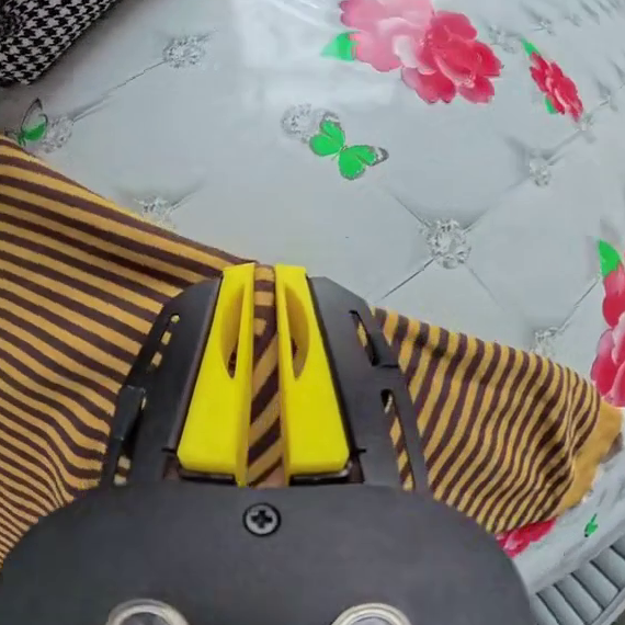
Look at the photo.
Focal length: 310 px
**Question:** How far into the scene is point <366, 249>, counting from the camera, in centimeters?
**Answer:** 14.4 centimeters

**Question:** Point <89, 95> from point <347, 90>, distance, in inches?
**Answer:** 6.0 inches

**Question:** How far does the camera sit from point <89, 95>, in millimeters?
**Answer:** 118 millimeters

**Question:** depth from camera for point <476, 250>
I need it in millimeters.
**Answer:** 154 millimeters

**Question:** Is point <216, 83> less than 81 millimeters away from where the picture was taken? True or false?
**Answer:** false

